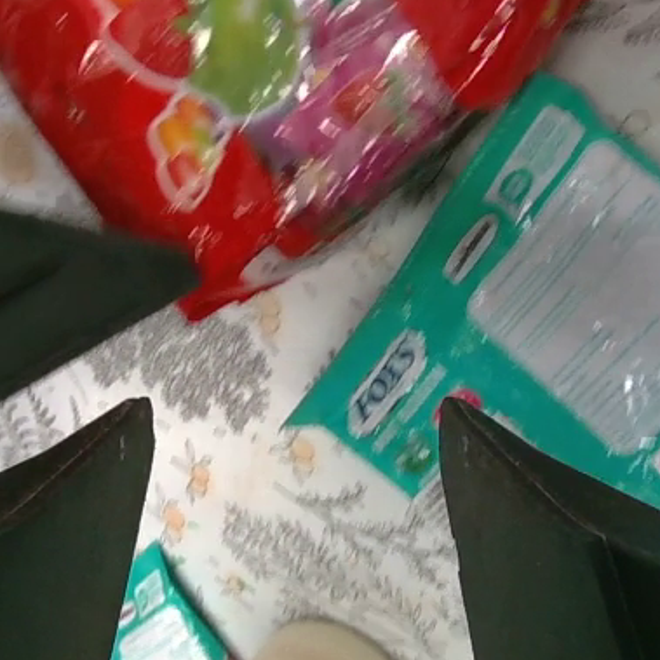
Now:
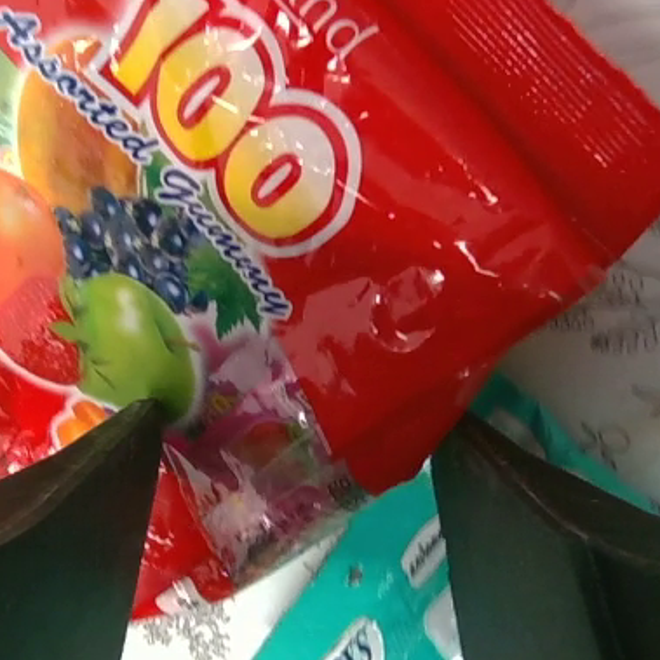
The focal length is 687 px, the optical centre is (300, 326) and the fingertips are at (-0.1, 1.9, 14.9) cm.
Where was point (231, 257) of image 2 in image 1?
out of view
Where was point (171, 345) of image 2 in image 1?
[283, 26]
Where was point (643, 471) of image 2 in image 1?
[658, 148]
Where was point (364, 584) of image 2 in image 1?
[411, 297]
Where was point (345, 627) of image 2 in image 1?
[388, 345]
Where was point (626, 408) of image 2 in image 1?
[649, 93]
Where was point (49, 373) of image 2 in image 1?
[161, 67]
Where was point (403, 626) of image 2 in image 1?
[446, 320]
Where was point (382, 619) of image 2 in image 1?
[425, 322]
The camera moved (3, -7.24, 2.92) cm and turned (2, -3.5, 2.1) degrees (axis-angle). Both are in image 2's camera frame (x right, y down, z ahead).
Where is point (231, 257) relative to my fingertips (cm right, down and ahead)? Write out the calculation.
Same point in image 1: out of view, so can't triangulate
Depth by eye ~ 12.0 cm
Right of the camera = (x - centre x) * depth / focal length = (231 - 300) * 12.0 / 687 = -1.2 cm
Down from the camera = (y - centre y) * depth / focal length = (257 - 326) * 12.0 / 687 = -1.2 cm
From the fingertips = (right, down, depth) - fingertips = (-1.2, -1.2, 12.0) - (-0.1, 1.9, 14.9) = (-1.1, -3.1, -2.9) cm
Is that point where the fingertips would close? no
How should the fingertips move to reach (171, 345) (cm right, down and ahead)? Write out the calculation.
Same point in image 1: (283, 26)
Lens distortion: small
With the camera's turn undone = (283, 26) rotated by (-2, 3.5, -2.1) degrees = (315, 54)
Disparity in y = 54 - 345 = -291 px
Pixels from centre = 54 - 326 = -272 px
Depth = (focal length * move down - pixels from centre * move ahead) / disparity = (687 * (-7.24) - (-272) * 2.92) / (-291) = (-4973.88 - (-794.24)) / (-291) = -4179.64 / (-291) = 14.4 cm
Right of the camera = (x - centre x) * depth / focal length = (171 - 300) * 14.4 / 687 = -2.7 cm
Down from the camera = (y - centre y) * depth / focal length = (345 - 326) * 14.4 / 687 = 0.4 cm
From the fingertips = (right, down, depth) - fingertips = (-2.7, 0.4, 14.4) - (-0.1, 1.9, 14.9) = (-2.6, -1.5, -0.5) cm
Is that point where the fingertips would close? maybe
